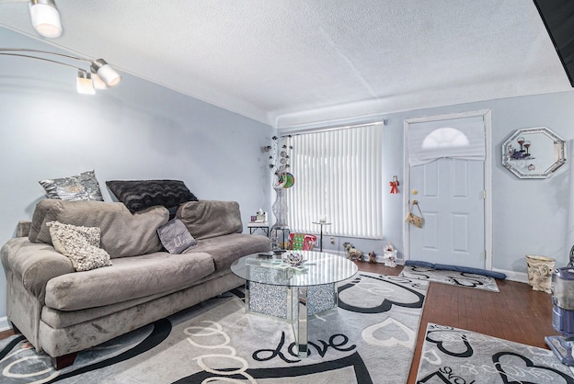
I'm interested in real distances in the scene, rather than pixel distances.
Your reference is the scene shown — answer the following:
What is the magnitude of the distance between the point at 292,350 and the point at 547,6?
246cm

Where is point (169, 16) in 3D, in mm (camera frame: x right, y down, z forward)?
(-989, -1480, 2320)

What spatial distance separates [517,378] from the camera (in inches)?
63.4

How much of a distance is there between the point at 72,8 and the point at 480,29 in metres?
3.50

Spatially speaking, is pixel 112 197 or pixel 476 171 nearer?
pixel 112 197

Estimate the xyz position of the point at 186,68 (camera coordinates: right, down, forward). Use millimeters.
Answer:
(-1214, -1496, 3320)

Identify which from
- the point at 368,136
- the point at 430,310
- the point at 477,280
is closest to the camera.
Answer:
the point at 430,310

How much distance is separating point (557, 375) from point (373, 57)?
2979 mm

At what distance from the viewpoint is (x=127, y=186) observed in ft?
9.26

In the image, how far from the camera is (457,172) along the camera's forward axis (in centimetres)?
386

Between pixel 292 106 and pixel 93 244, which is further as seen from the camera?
pixel 292 106

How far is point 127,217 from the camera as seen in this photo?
2.61 m

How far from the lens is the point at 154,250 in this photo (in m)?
2.76

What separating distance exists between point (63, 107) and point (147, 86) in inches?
35.8

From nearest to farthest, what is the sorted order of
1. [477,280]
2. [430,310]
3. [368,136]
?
[430,310] < [477,280] < [368,136]

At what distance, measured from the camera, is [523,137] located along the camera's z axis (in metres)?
3.46

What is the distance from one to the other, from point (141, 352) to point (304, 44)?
9.65ft

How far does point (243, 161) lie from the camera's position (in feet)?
15.1

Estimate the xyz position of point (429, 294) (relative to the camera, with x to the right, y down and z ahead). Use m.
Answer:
(1.55, 1.12, 2.98)

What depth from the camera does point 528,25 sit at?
92.2 inches

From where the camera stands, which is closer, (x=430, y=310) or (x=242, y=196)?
(x=430, y=310)

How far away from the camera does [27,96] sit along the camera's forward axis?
230cm

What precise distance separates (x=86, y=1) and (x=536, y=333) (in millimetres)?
4382
